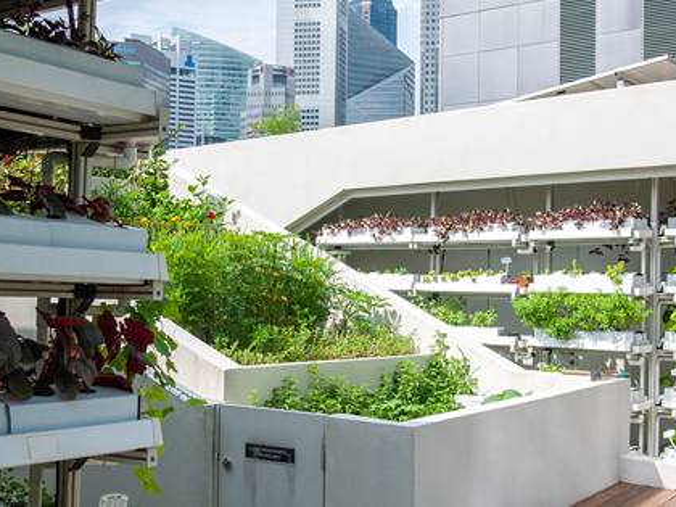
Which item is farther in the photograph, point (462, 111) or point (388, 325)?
point (462, 111)

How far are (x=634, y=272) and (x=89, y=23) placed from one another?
642 centimetres

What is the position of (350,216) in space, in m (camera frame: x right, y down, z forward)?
(0.16, -0.48, 10.21)

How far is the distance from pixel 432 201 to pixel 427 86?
64246 millimetres

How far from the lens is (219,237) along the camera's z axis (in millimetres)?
6254

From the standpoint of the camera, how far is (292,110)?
1557 cm

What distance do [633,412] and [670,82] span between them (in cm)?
288

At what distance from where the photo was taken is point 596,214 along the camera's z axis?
7148 millimetres

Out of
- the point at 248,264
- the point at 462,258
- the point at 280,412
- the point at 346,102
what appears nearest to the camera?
the point at 280,412

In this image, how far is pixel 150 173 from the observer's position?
7.99 metres

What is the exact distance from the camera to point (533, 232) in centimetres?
755

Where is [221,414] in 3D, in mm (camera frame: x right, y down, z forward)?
(-541, 747, 3666)

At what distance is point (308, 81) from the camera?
200ft

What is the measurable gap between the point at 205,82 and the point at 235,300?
5991 cm

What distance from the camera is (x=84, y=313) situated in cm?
219

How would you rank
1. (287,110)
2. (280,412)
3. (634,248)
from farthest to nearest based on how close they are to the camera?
(287,110) > (634,248) > (280,412)

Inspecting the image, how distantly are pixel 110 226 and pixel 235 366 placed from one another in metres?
2.50

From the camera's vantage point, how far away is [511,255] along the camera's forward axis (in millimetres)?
8977

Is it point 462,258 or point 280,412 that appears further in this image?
point 462,258

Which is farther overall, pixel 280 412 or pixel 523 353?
pixel 523 353

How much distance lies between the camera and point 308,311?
595 centimetres

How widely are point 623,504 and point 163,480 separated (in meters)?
2.42

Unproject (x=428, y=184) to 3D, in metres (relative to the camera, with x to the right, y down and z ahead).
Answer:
(0.97, -0.74, 8.44)
